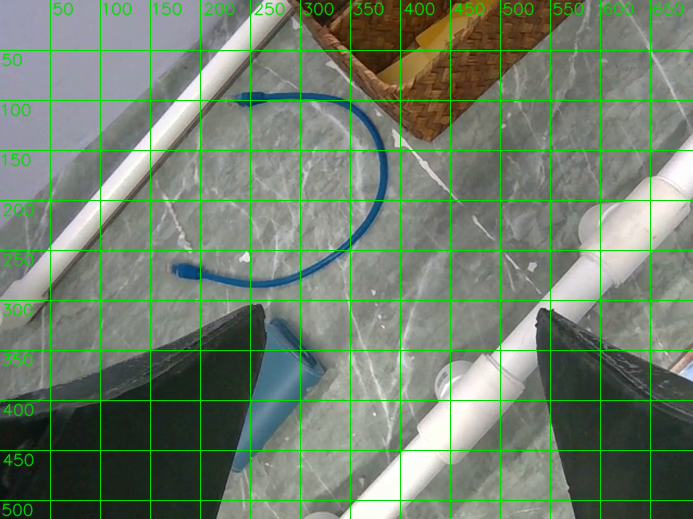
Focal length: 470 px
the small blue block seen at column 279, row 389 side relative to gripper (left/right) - left
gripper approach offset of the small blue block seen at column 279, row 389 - 6.9 centimeters
